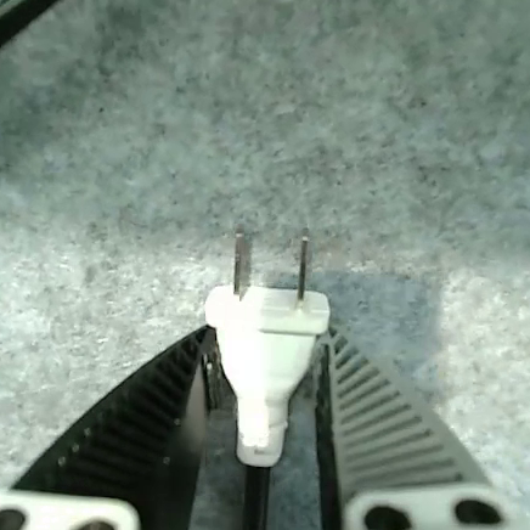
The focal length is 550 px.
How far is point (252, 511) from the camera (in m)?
0.122
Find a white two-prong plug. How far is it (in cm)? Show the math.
Pixel: (264, 343)
Edge pixels: (209, 325), (310, 362)
Size in pixels = √((310 − 209)² + (362 − 325)²) = 108 px
Real size ≈ 2.2 cm
Distance from the camera = focal length × real size / size in pixels = 550 × 2.2 / 108 = 11.2 cm
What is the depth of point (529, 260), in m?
0.110
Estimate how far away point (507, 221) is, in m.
0.107
